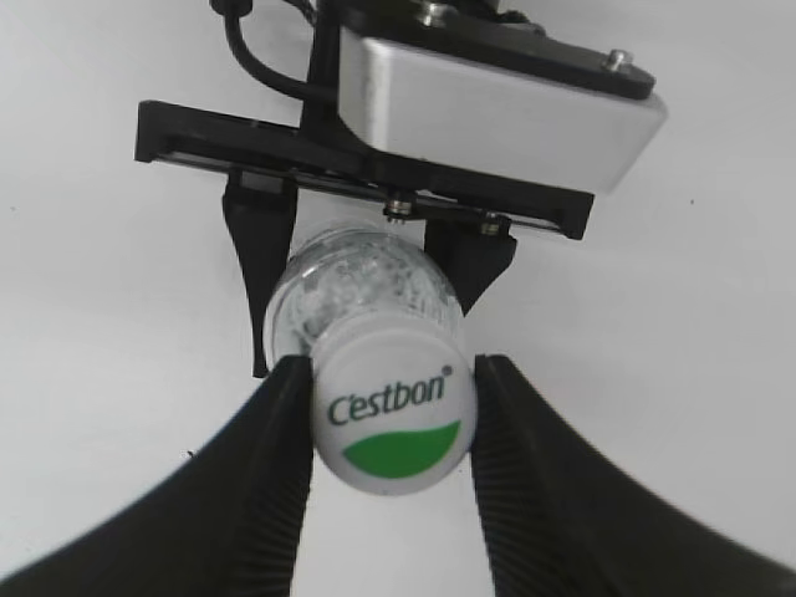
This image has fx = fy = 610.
distance from camera to the cap at (394, 417) (centimetres)? Digits only.
=> 10.7
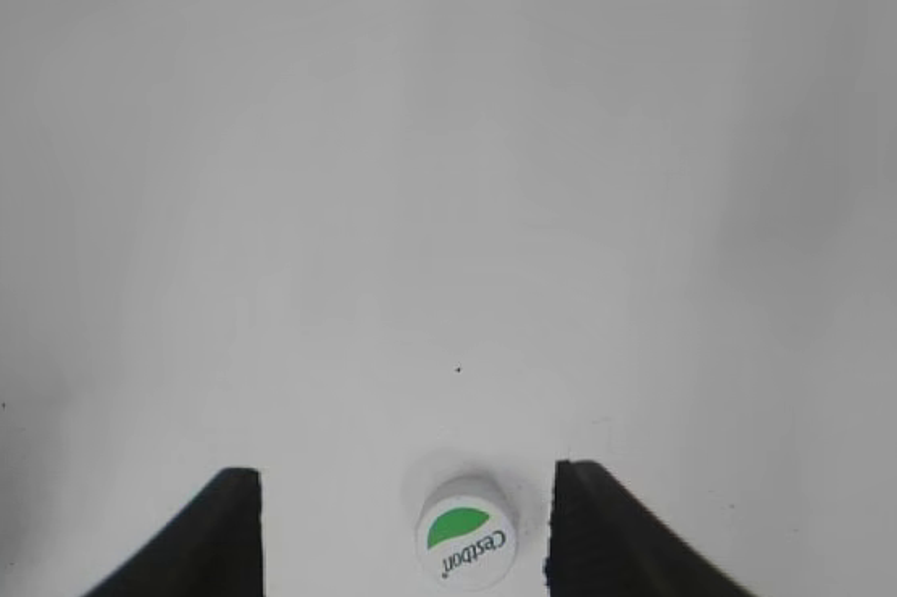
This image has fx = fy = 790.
distance from camera to the cap at (468, 539) (centimetres)? Digits only.
=> 23.8
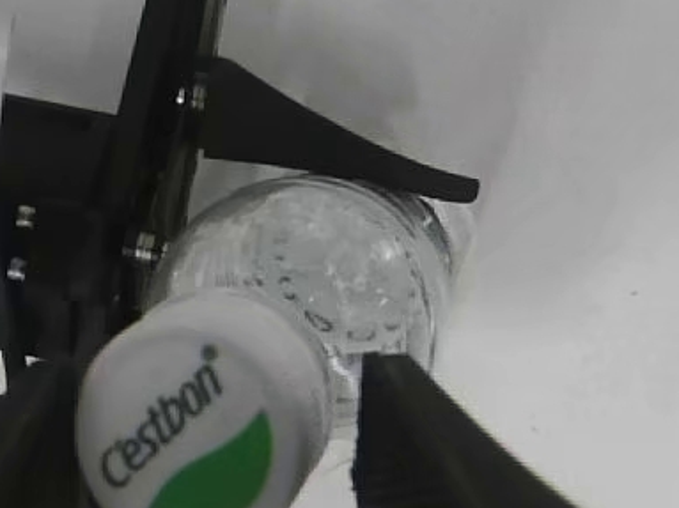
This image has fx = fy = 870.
distance from camera to the cap at (197, 443) (centimetres)? Digits only.
=> 10.5
